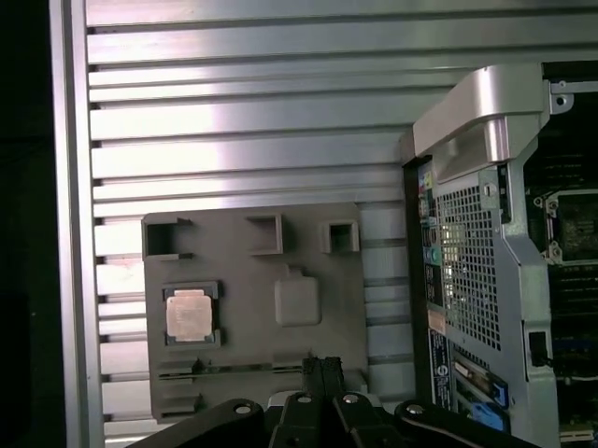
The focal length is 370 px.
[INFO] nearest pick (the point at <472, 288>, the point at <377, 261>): The point at <472, 288>.
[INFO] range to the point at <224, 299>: 370 millimetres.
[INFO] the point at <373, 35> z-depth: 386 millimetres.
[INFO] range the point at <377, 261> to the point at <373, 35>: 238 millimetres.
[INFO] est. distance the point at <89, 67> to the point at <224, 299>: 280 millimetres.
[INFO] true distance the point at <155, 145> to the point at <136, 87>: 64 millimetres.
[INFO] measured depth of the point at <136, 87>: 381 millimetres.
